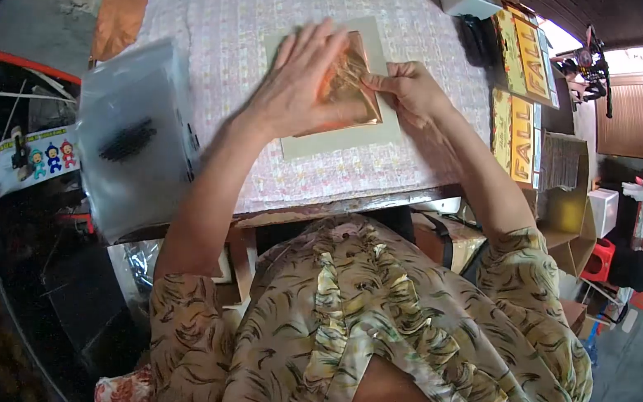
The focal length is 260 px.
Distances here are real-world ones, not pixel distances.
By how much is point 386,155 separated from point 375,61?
14.0cm

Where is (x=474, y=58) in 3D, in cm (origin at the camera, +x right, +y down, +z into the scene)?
(27.8, -26.4, 35.2)

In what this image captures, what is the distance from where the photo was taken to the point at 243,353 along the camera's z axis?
192 millimetres

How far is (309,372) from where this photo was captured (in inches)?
6.74

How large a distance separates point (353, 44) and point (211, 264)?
1.207 ft

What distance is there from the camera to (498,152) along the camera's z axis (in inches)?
14.84

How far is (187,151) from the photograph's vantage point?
1.033ft

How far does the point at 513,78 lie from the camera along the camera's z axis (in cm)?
32.0

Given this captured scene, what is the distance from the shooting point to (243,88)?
12.90 inches

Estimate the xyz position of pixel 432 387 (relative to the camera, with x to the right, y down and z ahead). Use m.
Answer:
(0.085, 0.146, 0.145)

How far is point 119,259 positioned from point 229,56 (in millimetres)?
1006

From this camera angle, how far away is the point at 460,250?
23.23 inches

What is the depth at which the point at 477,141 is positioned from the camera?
279 mm

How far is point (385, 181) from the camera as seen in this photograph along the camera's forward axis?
36.6 cm

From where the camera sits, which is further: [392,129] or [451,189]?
[451,189]

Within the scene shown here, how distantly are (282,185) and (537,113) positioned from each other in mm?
535

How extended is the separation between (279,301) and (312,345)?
0.205ft

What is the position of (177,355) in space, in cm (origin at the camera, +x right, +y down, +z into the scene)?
(-13.9, 14.6, 18.2)

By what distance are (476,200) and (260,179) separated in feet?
0.994
